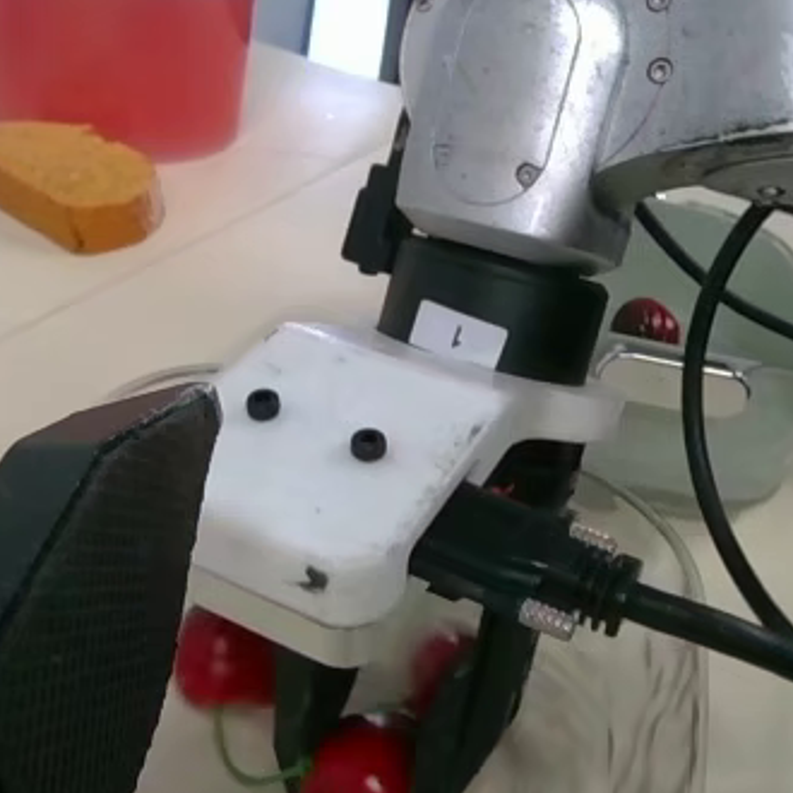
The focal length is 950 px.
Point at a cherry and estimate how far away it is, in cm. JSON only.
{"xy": [354, 789], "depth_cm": 21.9}
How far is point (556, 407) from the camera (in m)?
0.196
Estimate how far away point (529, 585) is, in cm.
14.8
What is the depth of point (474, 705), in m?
0.212
